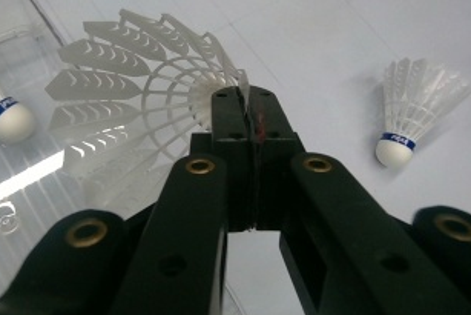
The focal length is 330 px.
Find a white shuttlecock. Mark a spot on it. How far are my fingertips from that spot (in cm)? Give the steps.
Where the fingertips would meet: pixel (237, 121), depth: about 10.8 cm
White shuttlecock: pixel (427, 89), depth: about 24.5 cm
Ahead = object depth - fingertip depth = 24.5 - 10.8 = 13.7 cm
Right of the fingertips: about 14.6 cm
Down from the fingertips: about -2.9 cm
Distance = sqrt(ahead^2 + right^2 + down^2) = sqrt(13.7^2 + 14.6^2 + (-2.9)^2) = 20.2 cm
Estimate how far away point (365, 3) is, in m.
0.330
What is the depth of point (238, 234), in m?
0.229
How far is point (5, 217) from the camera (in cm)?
20.4
